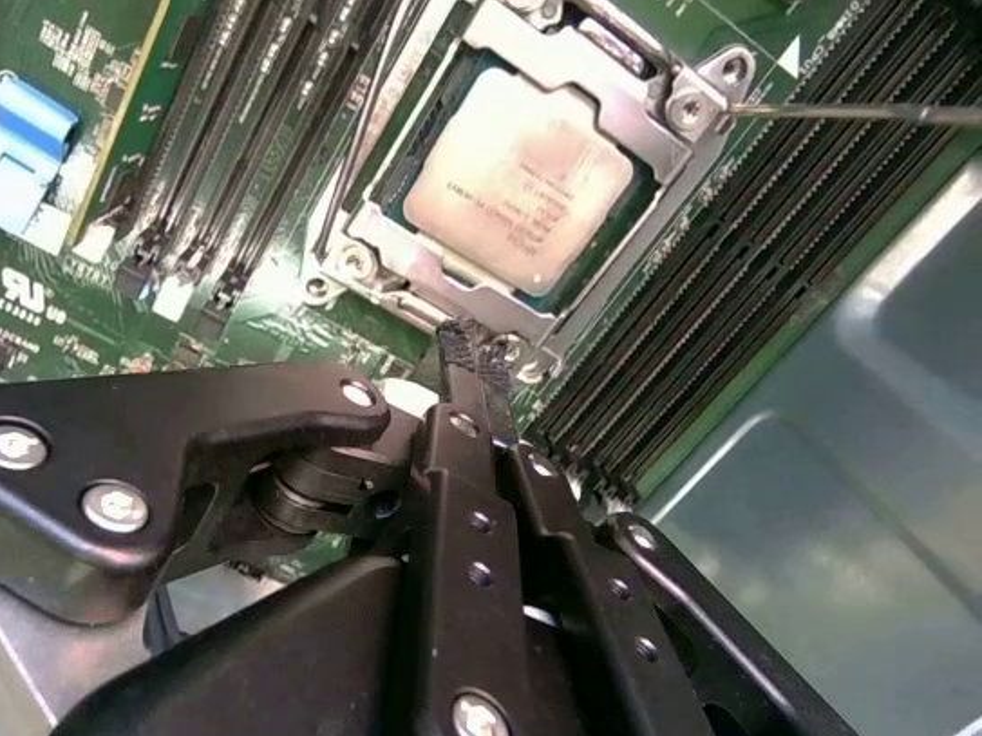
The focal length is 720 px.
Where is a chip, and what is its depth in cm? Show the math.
Position in the image: (521, 179)
Opposite edges: (469, 260), (576, 95)
Apparent size = √((576 - 469)² + (260 - 95)²) = 197 px
Actual size ≈ 4.3 cm
Distance = focal length · actual size / apparent size = 720 · 4.3 / 197 = 15.7 cm
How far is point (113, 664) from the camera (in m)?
0.068
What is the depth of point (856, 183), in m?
0.171
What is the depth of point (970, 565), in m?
0.132
